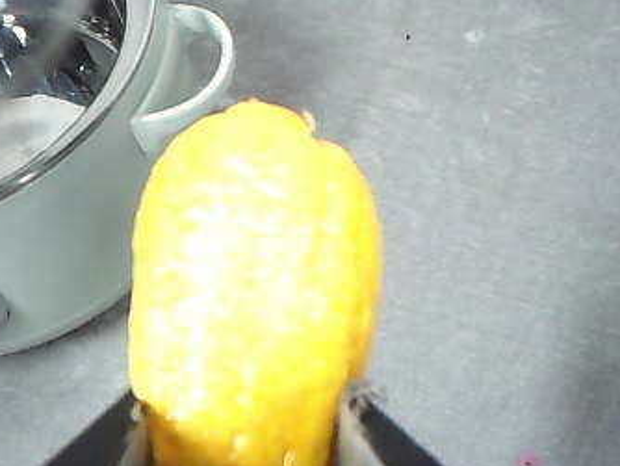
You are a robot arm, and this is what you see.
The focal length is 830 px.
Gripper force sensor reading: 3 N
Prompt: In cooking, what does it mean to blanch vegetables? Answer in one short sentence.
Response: Blanching means briefly boiling vegetables and then cooling them quickly in ice water.

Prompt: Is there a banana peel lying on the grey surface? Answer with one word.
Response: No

Prompt: the spot at (12, 153) further than 0.2m from cam
(Y/N)
Response: Y

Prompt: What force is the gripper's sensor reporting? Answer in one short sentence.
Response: The gripper's sensor is reporting a force of 3 N.

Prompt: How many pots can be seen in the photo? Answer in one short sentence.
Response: There is one pot in view.

Prompt: Which sits closer to the camera, the yellow corn at (249, 307) or the spot at (539, 242), in this frame?
Response: The yellow corn at (249, 307)

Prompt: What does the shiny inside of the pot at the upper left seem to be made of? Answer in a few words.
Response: Shiny metal

